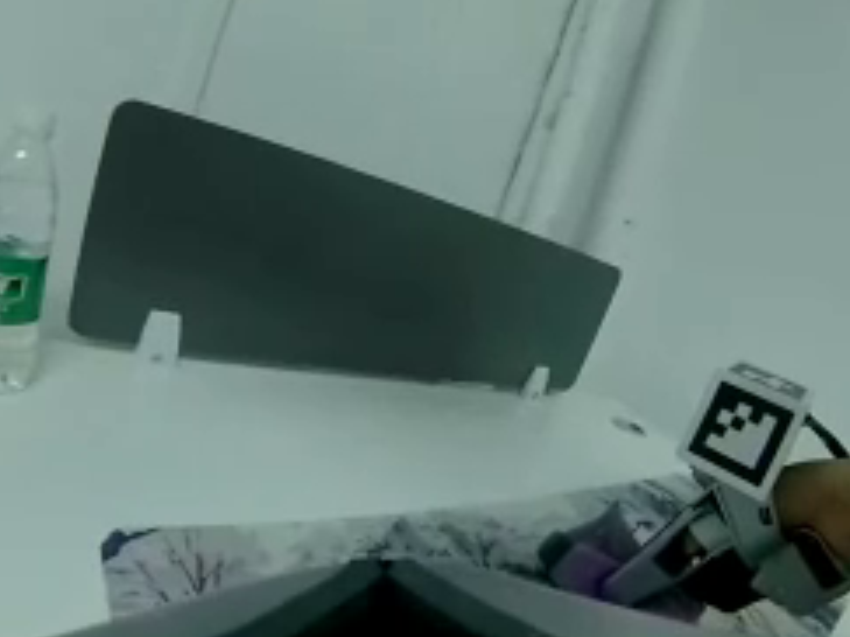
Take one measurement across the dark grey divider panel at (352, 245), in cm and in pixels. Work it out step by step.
Real size ≈ 24.2 cm
Endpoints: (321, 372), (370, 175)
Size in the image = √((370 - 321)² + (372 - 175)²) = 203 px
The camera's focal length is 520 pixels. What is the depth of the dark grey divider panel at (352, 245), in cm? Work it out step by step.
Distance = focal length × real size / size in the image = 520 × 24.2 / 203 = 62.0 cm
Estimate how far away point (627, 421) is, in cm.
91.1
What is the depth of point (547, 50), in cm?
78.6
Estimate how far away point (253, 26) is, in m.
0.566
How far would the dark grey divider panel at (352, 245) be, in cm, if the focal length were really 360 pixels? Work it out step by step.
Distance = focal length × real size / size in the image = 360 × 24.2 / 203 = 42.9 cm
